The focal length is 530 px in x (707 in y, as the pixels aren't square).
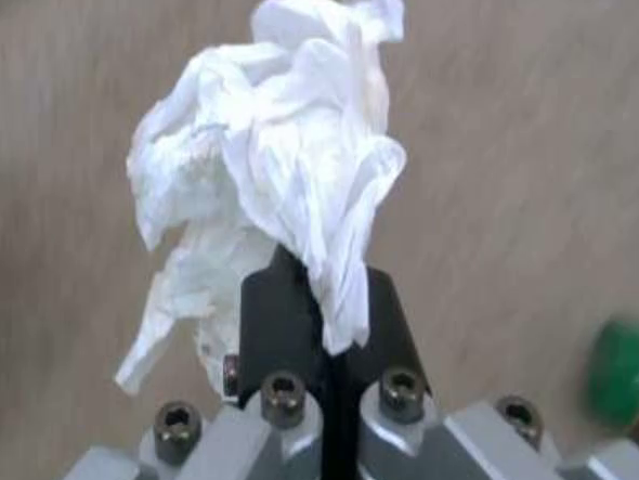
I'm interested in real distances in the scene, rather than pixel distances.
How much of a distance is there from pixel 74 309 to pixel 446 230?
0.838ft

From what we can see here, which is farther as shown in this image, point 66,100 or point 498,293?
point 66,100

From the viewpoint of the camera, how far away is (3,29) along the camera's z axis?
44.7 centimetres

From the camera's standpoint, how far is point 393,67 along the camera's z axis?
42.0cm

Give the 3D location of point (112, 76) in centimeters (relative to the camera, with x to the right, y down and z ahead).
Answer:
(-17.4, -10.3, 42.4)

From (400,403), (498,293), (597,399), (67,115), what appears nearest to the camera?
(400,403)

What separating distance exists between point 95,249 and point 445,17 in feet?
1.00

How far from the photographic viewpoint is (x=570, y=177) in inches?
14.89

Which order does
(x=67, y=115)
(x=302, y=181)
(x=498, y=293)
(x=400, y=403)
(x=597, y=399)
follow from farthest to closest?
(x=67, y=115)
(x=498, y=293)
(x=597, y=399)
(x=302, y=181)
(x=400, y=403)

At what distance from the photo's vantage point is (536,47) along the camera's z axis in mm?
426

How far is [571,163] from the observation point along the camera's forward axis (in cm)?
38.3

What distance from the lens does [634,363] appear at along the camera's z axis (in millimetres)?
285

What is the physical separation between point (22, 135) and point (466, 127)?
1.134ft

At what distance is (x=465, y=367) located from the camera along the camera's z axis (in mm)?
325

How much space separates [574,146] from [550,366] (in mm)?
129

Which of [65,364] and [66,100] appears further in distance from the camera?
[66,100]

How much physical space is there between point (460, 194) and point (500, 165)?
34 mm

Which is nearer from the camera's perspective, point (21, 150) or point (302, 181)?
point (302, 181)

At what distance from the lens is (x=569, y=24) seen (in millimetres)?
434

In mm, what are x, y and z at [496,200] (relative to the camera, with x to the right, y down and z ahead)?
(118, -20, 371)

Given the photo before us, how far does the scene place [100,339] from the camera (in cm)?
33.3

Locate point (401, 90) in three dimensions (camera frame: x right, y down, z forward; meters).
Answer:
(0.060, -0.085, 0.411)

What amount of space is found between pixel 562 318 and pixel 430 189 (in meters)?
0.10
